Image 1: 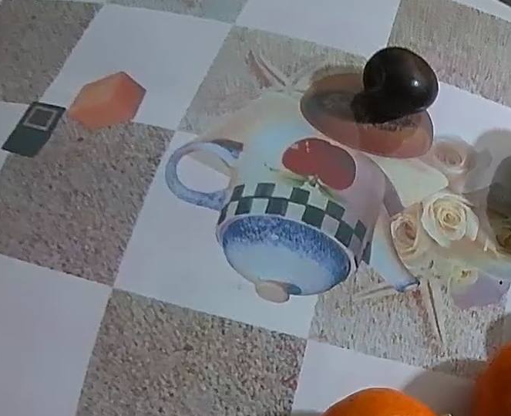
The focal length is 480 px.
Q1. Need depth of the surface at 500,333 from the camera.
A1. about 14.3 centimetres

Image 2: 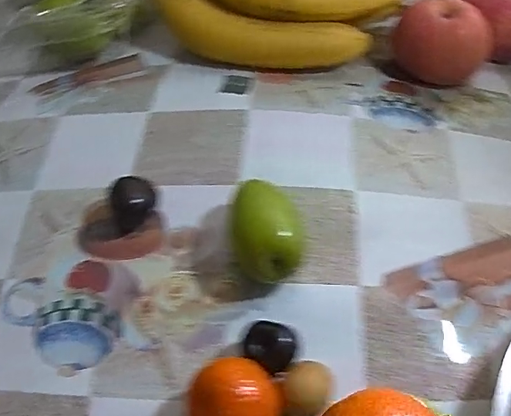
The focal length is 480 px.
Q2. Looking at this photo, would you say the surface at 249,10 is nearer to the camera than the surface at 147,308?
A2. no

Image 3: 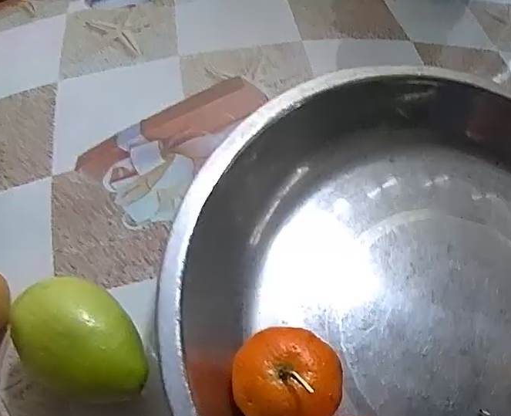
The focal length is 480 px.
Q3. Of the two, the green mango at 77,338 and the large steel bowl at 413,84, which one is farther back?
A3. the large steel bowl

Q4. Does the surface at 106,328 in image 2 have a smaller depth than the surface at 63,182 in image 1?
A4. no

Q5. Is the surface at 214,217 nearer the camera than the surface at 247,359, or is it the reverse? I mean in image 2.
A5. the surface at 247,359

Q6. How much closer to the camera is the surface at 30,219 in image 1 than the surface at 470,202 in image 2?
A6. 10.6 centimetres

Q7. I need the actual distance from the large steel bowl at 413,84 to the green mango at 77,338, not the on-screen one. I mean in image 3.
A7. about 17.3 centimetres

